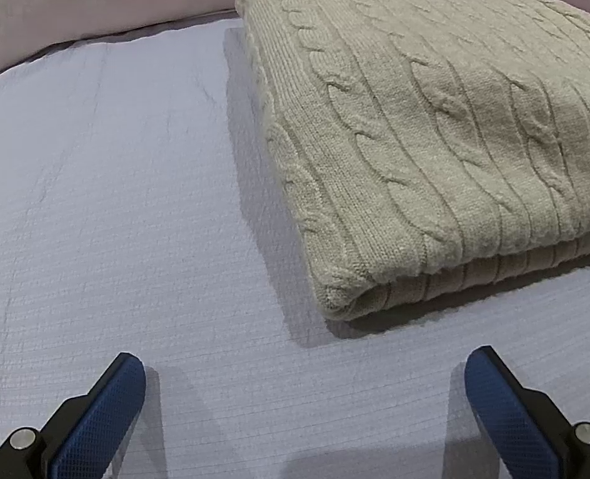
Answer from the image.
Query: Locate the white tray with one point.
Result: not in frame
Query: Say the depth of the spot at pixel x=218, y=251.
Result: 146 millimetres
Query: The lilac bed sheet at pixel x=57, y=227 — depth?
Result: 157 millimetres
